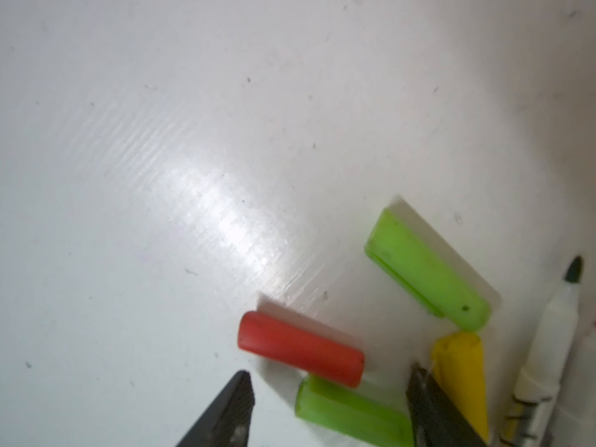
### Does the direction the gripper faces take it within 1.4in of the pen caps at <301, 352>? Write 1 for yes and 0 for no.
1

